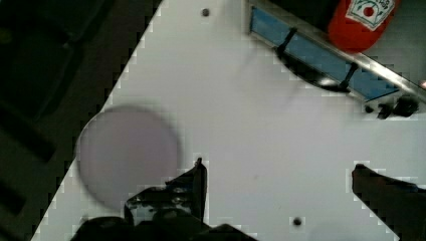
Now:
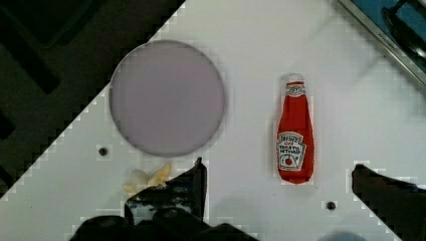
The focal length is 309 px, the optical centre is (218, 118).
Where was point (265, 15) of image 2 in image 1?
out of view
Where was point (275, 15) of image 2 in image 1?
out of view
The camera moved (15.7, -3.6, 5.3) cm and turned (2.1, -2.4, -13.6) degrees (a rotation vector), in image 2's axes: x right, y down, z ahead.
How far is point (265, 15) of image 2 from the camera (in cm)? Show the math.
Same point in image 1: out of view, so can't triangulate
Estimated depth ~ 59.9 cm
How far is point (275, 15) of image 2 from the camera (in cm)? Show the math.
Same point in image 1: out of view, so can't triangulate
Estimated depth ~ 60.1 cm
